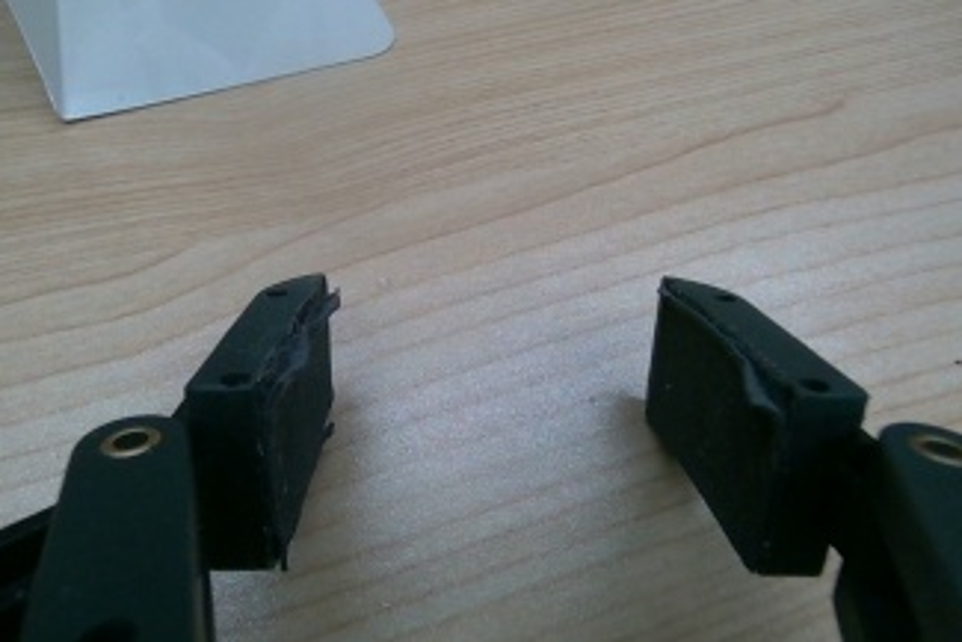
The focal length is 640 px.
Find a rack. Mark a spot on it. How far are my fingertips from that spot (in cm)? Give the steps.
Where the fingertips would meet: at (488, 328), depth ≈ 11.2 cm
Rack: at (185, 10), depth ≈ 17.7 cm
Forward = object depth − fingertip depth = 17.7 − 11.2 = 6.5 cm
Right of the fingertips ≈ -7.8 cm
Down from the fingertips ≈ -8.4 cm
Straight-line distance = √(forward² + right² + down²) = √(6.5² + (-7.8)² + (-8.4)²) = 13.2 cm
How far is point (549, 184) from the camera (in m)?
0.14
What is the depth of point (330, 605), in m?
0.09
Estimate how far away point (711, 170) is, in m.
0.14
